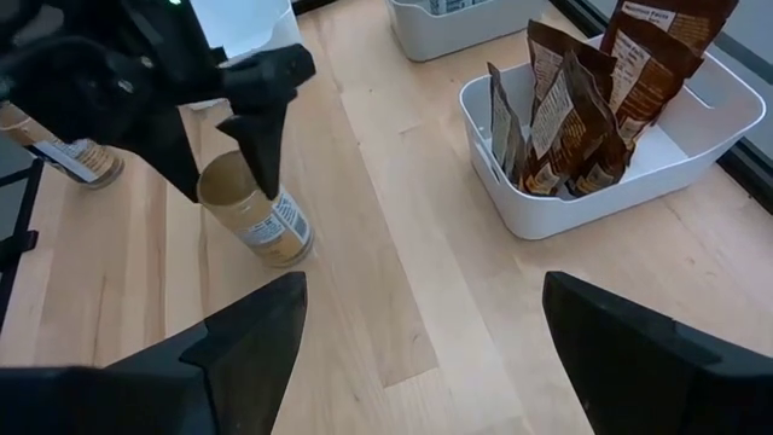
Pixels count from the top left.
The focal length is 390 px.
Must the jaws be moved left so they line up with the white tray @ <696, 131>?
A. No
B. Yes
A.
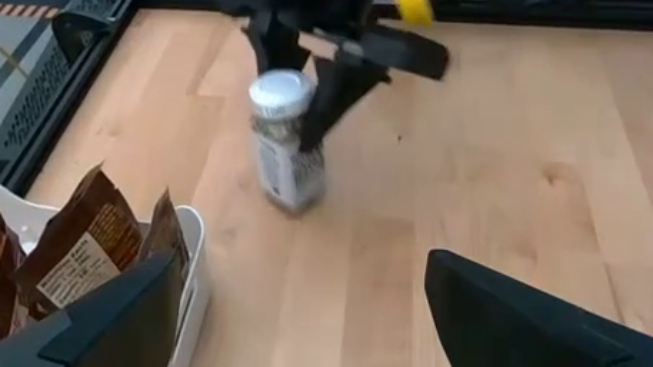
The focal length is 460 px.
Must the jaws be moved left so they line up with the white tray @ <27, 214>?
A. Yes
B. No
A.
